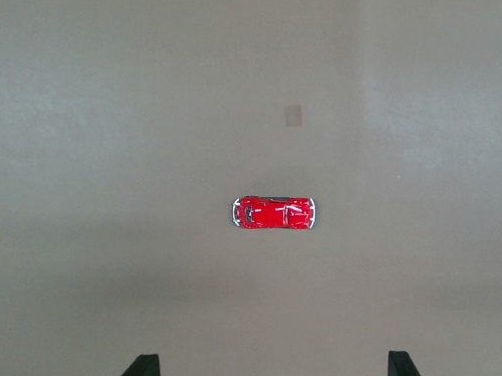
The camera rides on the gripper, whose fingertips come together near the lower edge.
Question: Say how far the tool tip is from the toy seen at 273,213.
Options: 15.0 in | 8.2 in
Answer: 15.0 in

